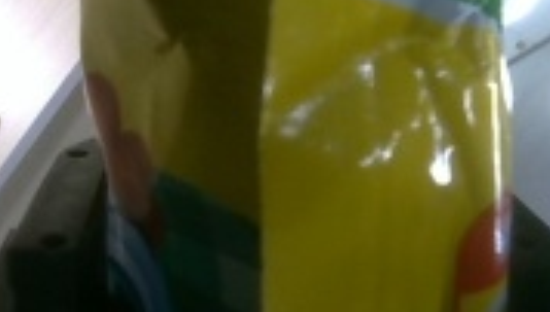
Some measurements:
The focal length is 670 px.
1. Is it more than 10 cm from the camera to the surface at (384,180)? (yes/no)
no
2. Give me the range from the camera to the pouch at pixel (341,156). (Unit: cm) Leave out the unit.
6.4
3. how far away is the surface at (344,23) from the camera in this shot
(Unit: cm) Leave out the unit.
6.2
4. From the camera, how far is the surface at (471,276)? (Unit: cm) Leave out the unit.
7.3
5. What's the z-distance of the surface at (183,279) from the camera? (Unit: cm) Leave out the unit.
6.8
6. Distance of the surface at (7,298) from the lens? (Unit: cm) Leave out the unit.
6.8
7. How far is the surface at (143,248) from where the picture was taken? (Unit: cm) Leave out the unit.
6.9
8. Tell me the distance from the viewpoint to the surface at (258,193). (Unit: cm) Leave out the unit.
6.3
